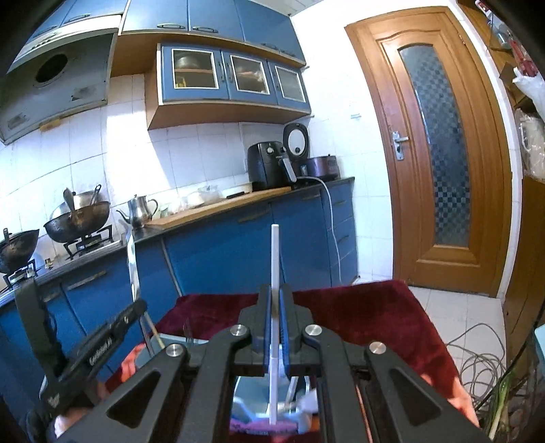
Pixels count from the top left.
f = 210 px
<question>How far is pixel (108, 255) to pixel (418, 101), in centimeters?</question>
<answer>161.5 cm</answer>
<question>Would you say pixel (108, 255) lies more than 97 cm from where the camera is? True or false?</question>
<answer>false</answer>
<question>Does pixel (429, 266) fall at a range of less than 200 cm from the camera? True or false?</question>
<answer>true</answer>
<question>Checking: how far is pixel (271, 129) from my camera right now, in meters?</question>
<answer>1.487 m</answer>
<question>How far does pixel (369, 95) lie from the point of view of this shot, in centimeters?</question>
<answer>102.1 cm</answer>
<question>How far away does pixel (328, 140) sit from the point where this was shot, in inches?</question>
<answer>54.1 in</answer>
